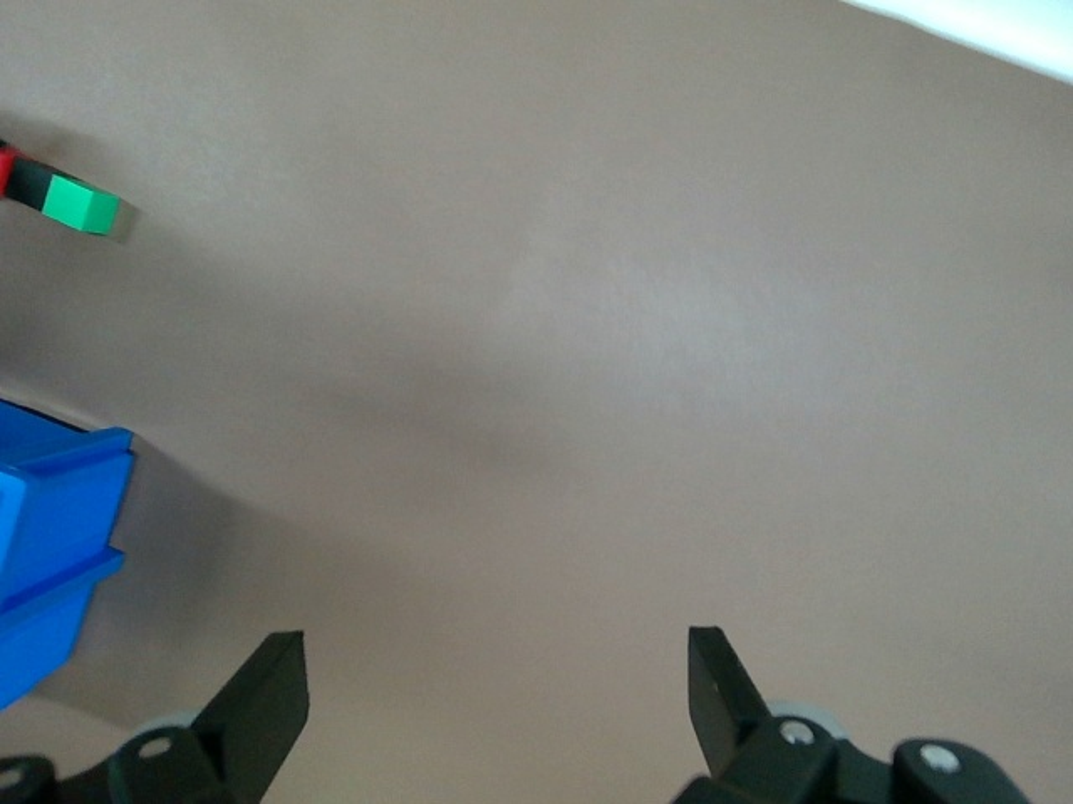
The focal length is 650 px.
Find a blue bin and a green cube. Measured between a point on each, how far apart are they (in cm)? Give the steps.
Blue bin: at (64, 476), depth ≈ 49.5 cm
Green cube: at (84, 208), depth ≈ 54.0 cm
Gap across the image ≈ 22.1 cm
Depth gap = 54.0 - 49.5 = 4.5 cm
Total distance = sqrt(gap across the image^2 + depth gap^2) = sqrt(22.1^2 + 4.5^2) = 22.6 cm
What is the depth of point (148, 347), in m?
0.592
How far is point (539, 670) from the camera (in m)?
0.604
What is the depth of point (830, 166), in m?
0.532
